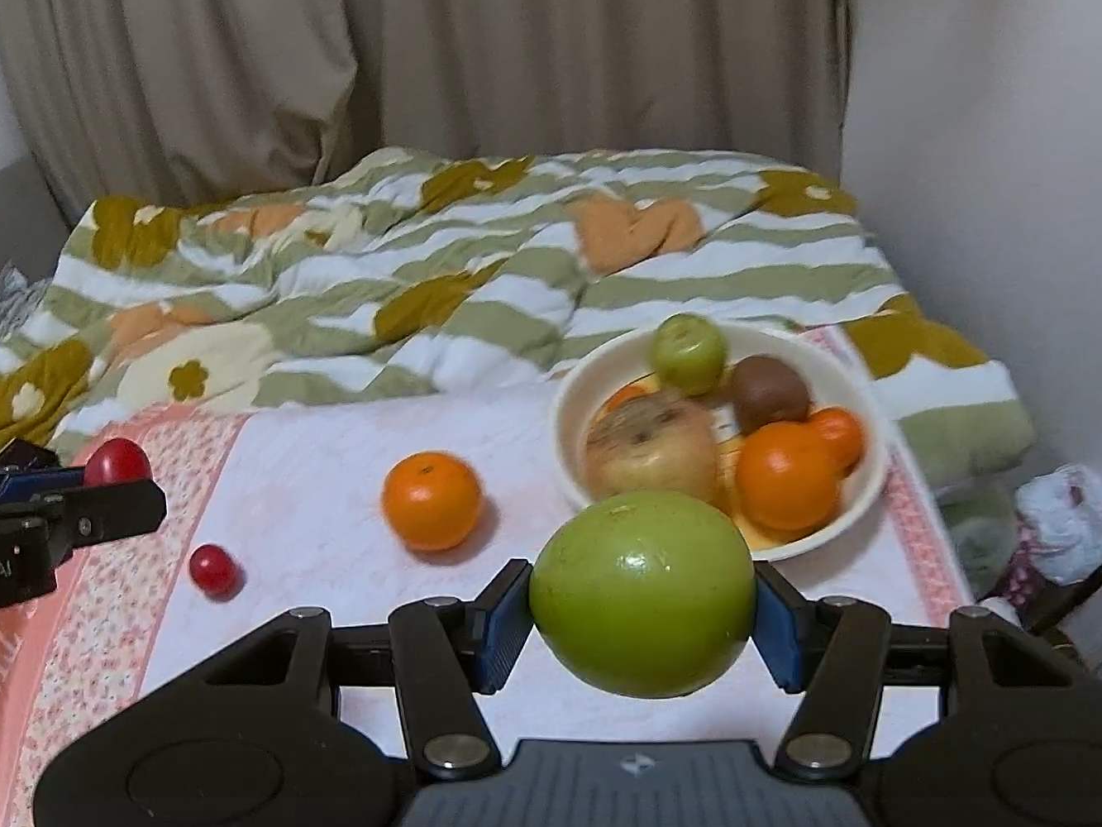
Suppose the orange @ column 431, row 489 leans over sideways onto the green apple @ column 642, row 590. Which side of the orange @ column 431, row 489 should be propped, right or left, camera's view? -> right
Reading the photo as a north-up map, which of the kiwi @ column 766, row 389 or the green apple would you reach first when walking in from its northern edge? -> the kiwi
Suppose both were swapped for identical balls at the same spots. Which ball would appear tinier, the green apple or the orange @ column 431, row 489? -> the orange
To slide the kiwi horizontally in the image until it touches the orange @ column 431, row 489, which way does the kiwi move, right or left? -> left
If the robot turned its wrist camera as little as possible so that the kiwi ended up dead centre, would it turn right or left? -> right
If you crop this photo from the top edge downward, is the kiwi the last of the two to be cut away, compared with the green apple? -> no
